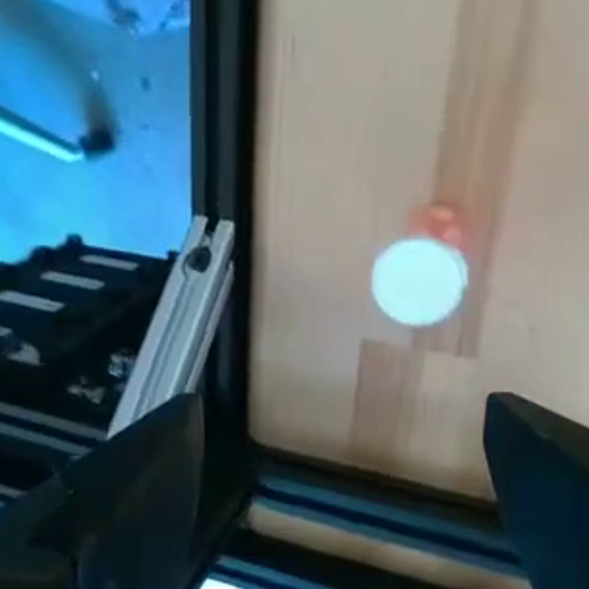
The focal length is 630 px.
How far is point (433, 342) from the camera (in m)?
0.246
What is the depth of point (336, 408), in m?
0.273
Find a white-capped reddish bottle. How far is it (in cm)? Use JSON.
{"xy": [420, 277], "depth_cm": 17.7}
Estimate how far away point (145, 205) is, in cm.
104.1
